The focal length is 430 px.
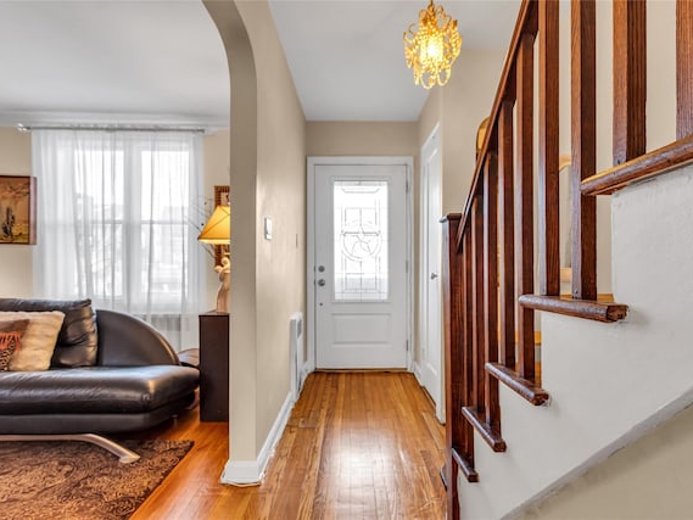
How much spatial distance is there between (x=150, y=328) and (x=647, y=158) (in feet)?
10.8

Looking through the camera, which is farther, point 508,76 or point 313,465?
point 313,465

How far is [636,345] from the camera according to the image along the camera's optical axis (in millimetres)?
600

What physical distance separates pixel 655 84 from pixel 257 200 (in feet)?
6.42

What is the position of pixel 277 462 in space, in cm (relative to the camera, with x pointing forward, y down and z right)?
(237, 110, -38)

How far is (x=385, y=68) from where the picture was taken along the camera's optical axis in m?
3.30

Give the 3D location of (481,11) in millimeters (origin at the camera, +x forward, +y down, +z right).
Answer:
(2568, -1475, 803)

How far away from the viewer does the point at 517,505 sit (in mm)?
1002

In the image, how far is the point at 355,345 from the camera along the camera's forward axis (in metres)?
4.47

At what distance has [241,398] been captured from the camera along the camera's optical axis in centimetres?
213

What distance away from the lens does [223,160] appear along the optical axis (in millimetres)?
4615

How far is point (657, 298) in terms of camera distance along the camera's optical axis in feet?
1.86

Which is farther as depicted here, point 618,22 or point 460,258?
point 460,258

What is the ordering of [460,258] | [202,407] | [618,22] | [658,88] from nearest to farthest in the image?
[618,22] < [460,258] < [658,88] < [202,407]

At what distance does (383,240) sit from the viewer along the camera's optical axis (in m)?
4.47

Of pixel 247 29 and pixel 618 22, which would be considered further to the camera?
pixel 247 29

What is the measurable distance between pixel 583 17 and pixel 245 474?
7.22 feet

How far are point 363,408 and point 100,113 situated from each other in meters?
3.83

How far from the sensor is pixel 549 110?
863 mm

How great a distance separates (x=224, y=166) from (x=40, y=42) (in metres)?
1.82

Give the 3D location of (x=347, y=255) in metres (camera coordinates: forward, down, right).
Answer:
(4.47, -0.05, 0.01)

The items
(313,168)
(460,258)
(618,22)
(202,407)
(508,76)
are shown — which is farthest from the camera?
(313,168)

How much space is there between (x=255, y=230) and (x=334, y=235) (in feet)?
7.62
